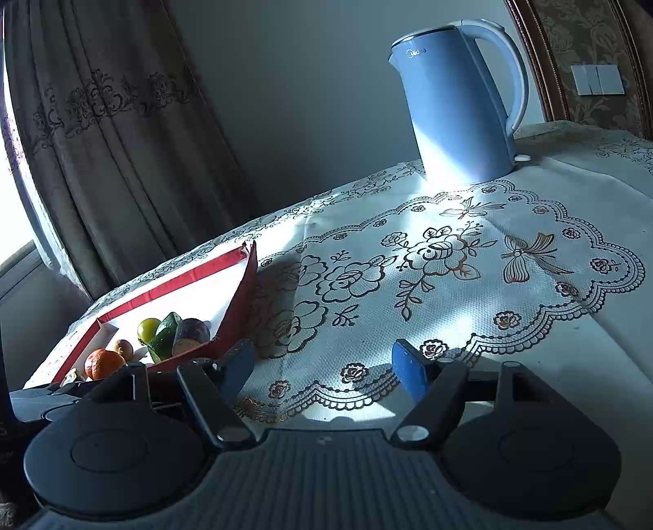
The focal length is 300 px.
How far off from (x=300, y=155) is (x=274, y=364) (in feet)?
3.700

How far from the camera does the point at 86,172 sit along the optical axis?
709mm

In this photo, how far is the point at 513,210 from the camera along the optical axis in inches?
10.81

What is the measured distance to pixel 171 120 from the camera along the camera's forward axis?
105.1 cm

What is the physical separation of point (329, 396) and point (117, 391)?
134 millimetres

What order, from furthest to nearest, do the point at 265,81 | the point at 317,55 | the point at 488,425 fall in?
1. the point at 265,81
2. the point at 317,55
3. the point at 488,425

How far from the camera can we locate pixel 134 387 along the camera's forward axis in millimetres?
73

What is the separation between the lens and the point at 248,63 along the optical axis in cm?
105.1

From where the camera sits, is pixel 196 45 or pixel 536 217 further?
pixel 196 45

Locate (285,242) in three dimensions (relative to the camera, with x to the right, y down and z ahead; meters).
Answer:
(-0.056, -0.043, 0.451)

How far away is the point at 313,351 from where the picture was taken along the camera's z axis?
0.220 m

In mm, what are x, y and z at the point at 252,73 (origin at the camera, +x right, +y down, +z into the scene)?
(-298, -839, 1070)

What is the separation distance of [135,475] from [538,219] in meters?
0.329

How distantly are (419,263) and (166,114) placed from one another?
1.248 meters

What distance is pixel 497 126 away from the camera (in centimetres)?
33.9

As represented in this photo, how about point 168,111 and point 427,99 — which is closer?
point 427,99

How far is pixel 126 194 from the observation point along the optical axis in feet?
2.785

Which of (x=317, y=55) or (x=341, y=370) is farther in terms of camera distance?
(x=317, y=55)

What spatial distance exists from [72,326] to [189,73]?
3.883 feet

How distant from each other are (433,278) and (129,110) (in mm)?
1133

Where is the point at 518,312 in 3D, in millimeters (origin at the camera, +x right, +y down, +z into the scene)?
(128, 27, 171)

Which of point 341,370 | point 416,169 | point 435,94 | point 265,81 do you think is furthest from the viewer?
point 265,81

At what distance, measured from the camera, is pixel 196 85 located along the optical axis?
1.133m
